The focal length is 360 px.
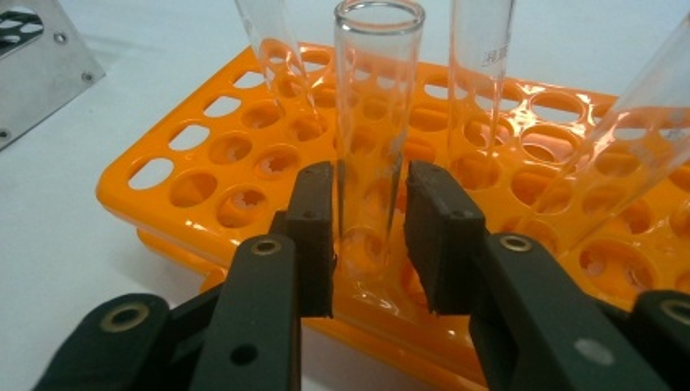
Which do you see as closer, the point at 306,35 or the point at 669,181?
the point at 669,181

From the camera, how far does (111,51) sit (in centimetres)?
30.8

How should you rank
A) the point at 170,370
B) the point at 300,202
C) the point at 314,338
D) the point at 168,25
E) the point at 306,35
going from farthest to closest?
the point at 168,25
the point at 306,35
the point at 314,338
the point at 300,202
the point at 170,370

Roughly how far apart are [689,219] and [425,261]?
0.277 ft

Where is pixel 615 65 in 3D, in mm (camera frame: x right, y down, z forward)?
(179, -85, 232)

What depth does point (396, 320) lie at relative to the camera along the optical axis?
95 mm

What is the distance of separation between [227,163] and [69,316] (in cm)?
10.1

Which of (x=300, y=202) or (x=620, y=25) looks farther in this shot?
(x=620, y=25)

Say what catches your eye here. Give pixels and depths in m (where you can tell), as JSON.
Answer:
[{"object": "orange rack", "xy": [204, 191], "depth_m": 0.132}, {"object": "test tube", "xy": [378, 123]}]

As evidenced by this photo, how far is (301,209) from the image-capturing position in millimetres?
79

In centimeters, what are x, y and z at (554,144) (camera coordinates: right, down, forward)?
(7.7, -1.9, 12.9)

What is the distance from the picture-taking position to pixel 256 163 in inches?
5.31

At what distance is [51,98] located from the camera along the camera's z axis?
25.1 centimetres

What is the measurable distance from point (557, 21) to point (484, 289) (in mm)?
288

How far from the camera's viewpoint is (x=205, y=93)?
0.549 ft

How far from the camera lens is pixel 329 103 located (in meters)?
0.16

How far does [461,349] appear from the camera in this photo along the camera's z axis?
0.08 meters

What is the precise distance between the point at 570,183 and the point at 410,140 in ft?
0.18
